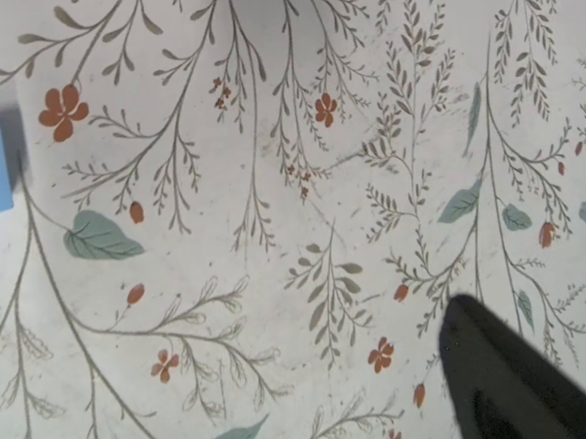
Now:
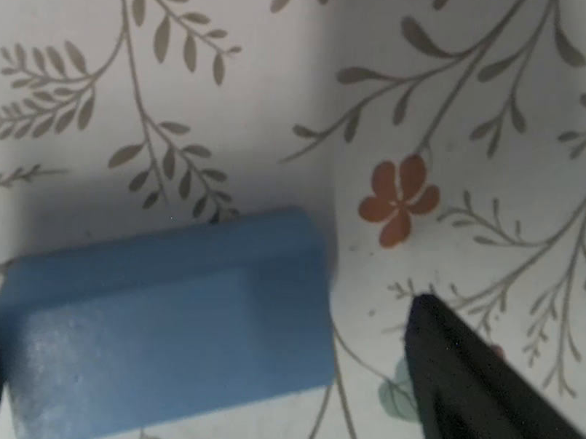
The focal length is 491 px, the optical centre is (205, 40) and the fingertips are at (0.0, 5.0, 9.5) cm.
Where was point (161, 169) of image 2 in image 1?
out of view
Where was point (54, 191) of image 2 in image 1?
out of view
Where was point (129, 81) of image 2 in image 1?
out of view
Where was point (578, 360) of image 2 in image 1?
[188, 208]
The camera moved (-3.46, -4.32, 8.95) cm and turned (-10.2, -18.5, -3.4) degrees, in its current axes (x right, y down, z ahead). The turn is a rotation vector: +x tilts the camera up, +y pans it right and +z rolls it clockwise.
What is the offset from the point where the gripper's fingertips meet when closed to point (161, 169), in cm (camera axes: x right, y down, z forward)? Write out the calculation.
Same point in image 1: out of view, so can't triangulate
Depth ≈ 9.9 cm
Right of the camera ≈ -0.9 cm
Down from the camera ≈ 2.4 cm
Offset = (right, down, depth) - fingertips = (-0.9, 2.4, 9.9) - (0.0, 5.0, 9.5) = (-0.9, -2.6, 0.4) cm
Would the fingertips close on that exact spot? no
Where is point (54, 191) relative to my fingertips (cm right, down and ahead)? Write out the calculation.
Same point in image 1: out of view, so can't triangulate
Depth ≈ 9.8 cm
Right of the camera ≈ -3.0 cm
Down from the camera ≈ 2.8 cm
Offset = (right, down, depth) - fingertips = (-3.0, 2.8, 9.8) - (0.0, 5.0, 9.5) = (-3.0, -2.2, 0.3) cm
Would the fingertips close on that exact spot? no
